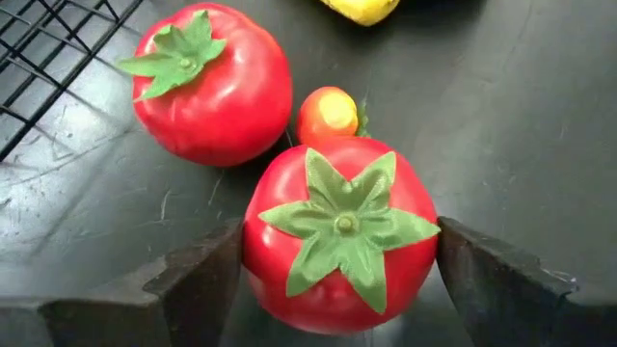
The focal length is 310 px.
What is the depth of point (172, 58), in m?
0.107
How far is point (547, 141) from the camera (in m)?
0.144
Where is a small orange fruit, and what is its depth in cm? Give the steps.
Location: (325, 113)
Edges: (298, 118), (356, 108)
Size in the image = √((356 − 298)² + (118 − 108)²) = 59 px
Real size ≈ 2.5 cm
Distance = focal length × real size / size in the image = 310 × 2.5 / 59 = 13.1 cm
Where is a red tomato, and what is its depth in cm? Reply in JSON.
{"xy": [335, 234], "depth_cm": 9.0}
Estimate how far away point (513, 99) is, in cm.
15.2
